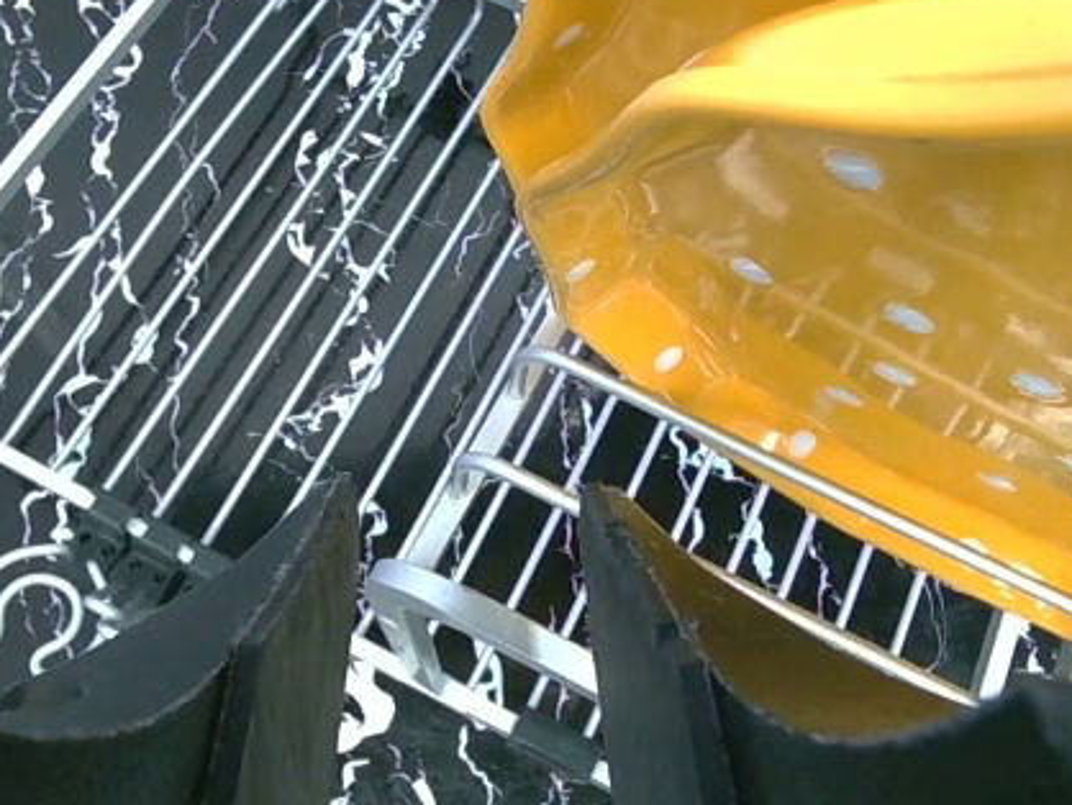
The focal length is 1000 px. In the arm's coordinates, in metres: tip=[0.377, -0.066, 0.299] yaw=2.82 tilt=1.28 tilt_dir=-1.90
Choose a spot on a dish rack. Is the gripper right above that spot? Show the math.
Dish rack: at (221, 411)
Where the gripper would land: (472, 585)
Offset right in the picture ≈ -0.113 m
Offset up in the picture ≈ 0.130 m
Picture right, in the arm's axes = (cos(yaw), sin(yaw)) = (cos(2.82), sin(2.82)) = (-0.949, 0.316)
Picture up, in the arm's axes = (-sin(yaw), cos(yaw)) = (-0.316, -0.949)
Move = offset right · picture right + offset up · picture up = -0.113 · (-0.949, 0.316) + 0.130 · (-0.316, -0.949) = (0.066, -0.159) m
Target = tip + move = (0.377, -0.066) + (0.066, -0.159) = (0.443, -0.225) m
Length of the move = √(0.066² + (-0.159)²) = 0.172 m
Lined up (within 0.02 m)? 0.172 ≥ 0.02, so no
